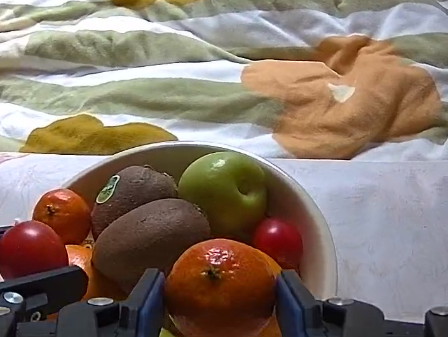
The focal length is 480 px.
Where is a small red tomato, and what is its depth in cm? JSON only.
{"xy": [274, 237], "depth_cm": 26.4}
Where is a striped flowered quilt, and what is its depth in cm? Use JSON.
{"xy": [387, 33], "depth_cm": 68.6}
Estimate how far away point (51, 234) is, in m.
0.191
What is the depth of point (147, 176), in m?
0.289
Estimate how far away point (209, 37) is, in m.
0.777
